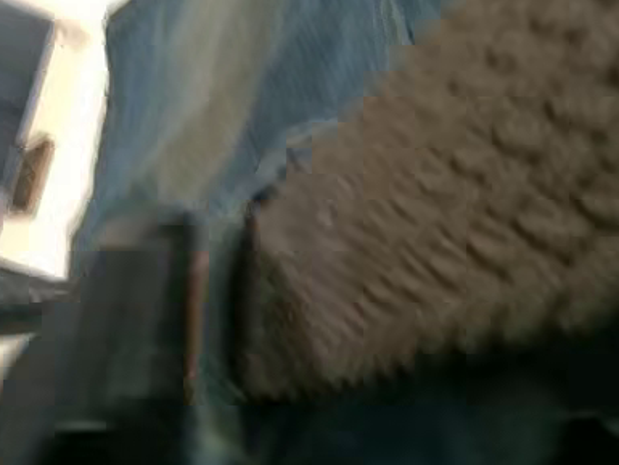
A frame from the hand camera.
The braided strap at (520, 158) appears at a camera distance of sixty-five millimetres.
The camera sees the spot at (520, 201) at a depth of sixty-six millimetres.
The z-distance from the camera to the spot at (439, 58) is seventy millimetres.
